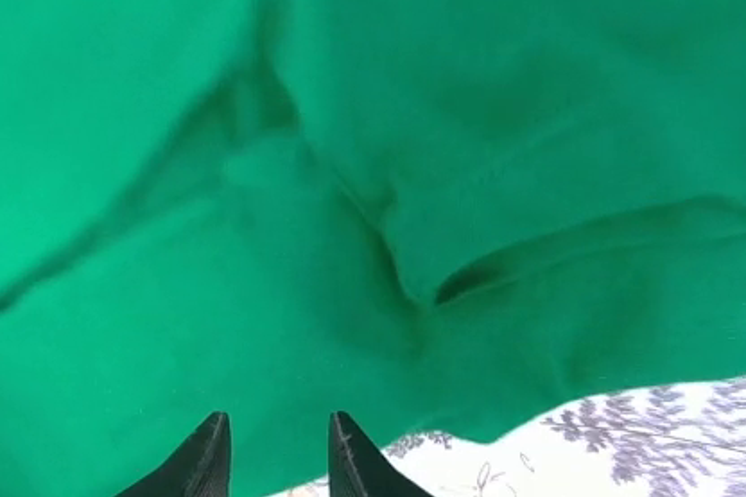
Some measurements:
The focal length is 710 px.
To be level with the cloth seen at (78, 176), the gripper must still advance 84 millimetres.
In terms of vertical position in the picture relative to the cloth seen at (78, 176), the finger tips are further down.
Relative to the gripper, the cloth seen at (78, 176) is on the left.
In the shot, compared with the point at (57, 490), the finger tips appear higher.
